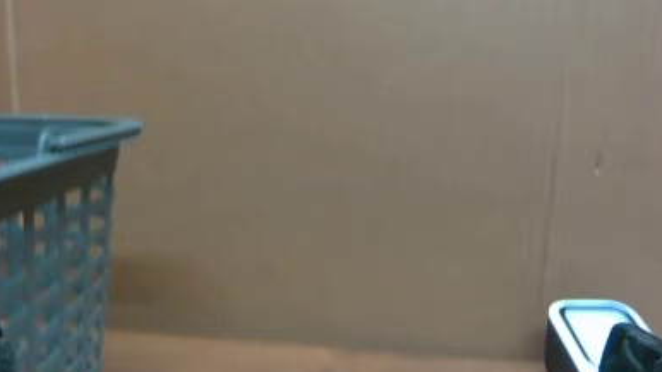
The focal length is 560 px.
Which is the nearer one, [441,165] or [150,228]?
[441,165]

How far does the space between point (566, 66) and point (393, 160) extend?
20.8 cm

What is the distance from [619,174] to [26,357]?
0.577 meters

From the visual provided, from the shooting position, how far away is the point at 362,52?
62.3 centimetres

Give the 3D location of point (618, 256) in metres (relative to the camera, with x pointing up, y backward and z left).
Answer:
(-0.076, -0.627, -0.312)

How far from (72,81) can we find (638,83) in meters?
0.656

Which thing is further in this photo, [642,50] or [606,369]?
[642,50]

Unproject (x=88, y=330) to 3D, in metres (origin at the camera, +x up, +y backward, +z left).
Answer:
(-0.107, -0.409, 0.181)

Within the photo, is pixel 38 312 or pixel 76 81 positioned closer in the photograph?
pixel 38 312

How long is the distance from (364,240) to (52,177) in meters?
0.408

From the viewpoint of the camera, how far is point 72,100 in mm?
690

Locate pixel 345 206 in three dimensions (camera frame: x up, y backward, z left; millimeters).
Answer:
(-24, -663, -16)

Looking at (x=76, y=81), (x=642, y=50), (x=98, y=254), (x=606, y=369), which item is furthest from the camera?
(x=76, y=81)

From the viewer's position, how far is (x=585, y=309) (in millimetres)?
578

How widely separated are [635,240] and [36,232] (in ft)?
1.924

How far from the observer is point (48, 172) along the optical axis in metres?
0.317

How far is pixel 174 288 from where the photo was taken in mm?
720

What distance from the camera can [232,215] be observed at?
68.7 cm

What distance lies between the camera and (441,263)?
658 mm

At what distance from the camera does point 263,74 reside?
64.5 cm

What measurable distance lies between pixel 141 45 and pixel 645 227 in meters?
0.610

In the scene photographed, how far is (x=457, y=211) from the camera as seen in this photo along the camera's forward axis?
25.36 inches

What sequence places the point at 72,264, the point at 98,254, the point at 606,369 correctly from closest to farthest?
the point at 606,369
the point at 72,264
the point at 98,254
